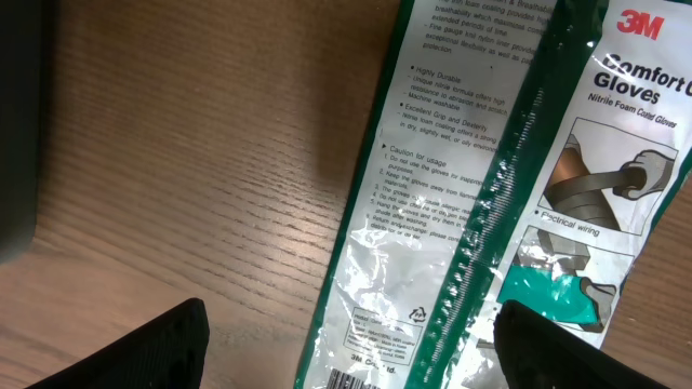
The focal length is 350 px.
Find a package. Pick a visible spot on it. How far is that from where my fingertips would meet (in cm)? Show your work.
Where the fingertips would meet: at (345, 319), depth ~ 9.5 cm
Package: at (524, 163), depth ~ 14.3 cm
Forward = object depth - fingertip depth = 14.3 - 9.5 = 4.8 cm
Right of the fingertips ~ 7.3 cm
Down from the fingertips ~ -4.7 cm
Total distance = sqrt(forward**2 + right**2 + down**2) = sqrt(4.8**2 + 7.3**2 + (-4.7)**2) = 9.9 cm
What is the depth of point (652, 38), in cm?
12.7
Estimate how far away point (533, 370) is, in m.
0.077
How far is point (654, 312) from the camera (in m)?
0.169
